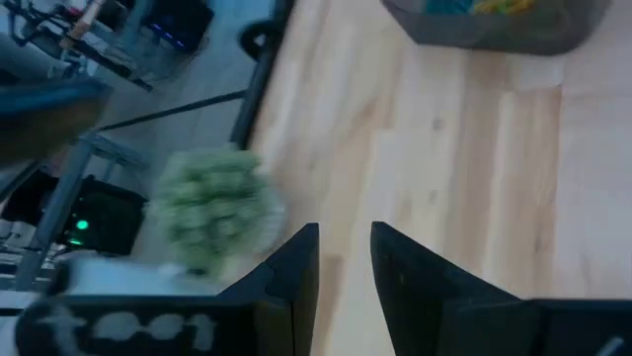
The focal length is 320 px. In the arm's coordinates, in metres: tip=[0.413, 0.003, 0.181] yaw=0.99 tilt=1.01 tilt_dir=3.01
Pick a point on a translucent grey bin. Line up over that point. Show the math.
Translucent grey bin: at (545, 31)
Spot straight below the gripper: (473, 306)
Offset right in the picture ≈ 0.109 m
Offset up in the picture ≈ 0.193 m
Picture right, in the arm's axes = (cos(yaw), sin(yaw)) = (cos(0.99), sin(0.99)) = (0.549, 0.836)
Picture up, in the arm's axes = (-sin(yaw), cos(yaw)) = (-0.836, 0.549)
Move = offset right · picture right + offset up · picture up = 0.109 · (0.549, 0.836) + 0.193 · (-0.836, 0.549) = (-0.102, 0.197) m
New position = tip + move = (0.413, 0.003) + (-0.102, 0.197) = (0.311, 0.200) m
Distance to move = √((-0.102)² + 0.197²) = 0.222 m
Lined up before moving (within 0.02 m)? 0.222 ≥ 0.02, so no
